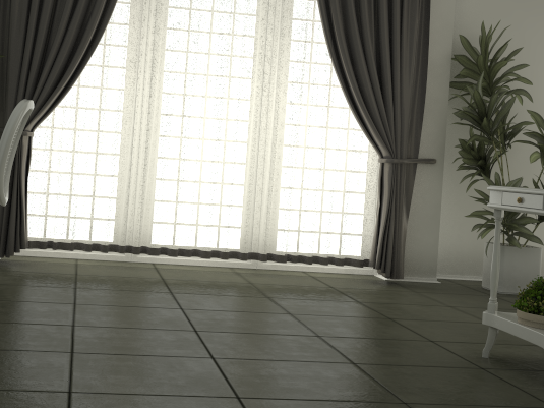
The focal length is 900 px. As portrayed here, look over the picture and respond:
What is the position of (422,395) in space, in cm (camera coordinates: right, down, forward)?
(56, 72, 348)

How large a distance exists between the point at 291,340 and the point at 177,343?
1.95 ft

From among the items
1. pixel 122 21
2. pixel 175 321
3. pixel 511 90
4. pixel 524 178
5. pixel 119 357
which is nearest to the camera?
pixel 119 357

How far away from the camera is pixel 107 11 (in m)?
6.36

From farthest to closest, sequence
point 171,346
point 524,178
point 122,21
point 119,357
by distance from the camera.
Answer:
point 524,178 → point 122,21 → point 171,346 → point 119,357

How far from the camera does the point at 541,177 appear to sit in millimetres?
7711

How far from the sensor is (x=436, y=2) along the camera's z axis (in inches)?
280

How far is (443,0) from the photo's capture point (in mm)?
7132

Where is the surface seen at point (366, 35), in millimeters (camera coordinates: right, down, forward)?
(708, -1267, 6720)

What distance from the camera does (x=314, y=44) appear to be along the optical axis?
688 cm

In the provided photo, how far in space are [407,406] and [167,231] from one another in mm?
3731

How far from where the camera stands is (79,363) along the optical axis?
3506 mm

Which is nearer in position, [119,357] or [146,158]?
[119,357]

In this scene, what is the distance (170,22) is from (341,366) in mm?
3584

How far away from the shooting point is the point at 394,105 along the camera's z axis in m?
6.82

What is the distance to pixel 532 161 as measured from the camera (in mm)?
7376

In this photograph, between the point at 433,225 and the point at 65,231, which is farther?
the point at 433,225

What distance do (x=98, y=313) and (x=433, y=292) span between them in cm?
285

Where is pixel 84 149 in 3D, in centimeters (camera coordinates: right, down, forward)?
(-139, -41, 659)

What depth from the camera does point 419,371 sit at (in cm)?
389

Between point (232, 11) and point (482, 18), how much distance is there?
2.19 metres

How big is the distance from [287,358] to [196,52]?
10.9ft

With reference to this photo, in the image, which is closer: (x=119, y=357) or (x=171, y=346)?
(x=119, y=357)
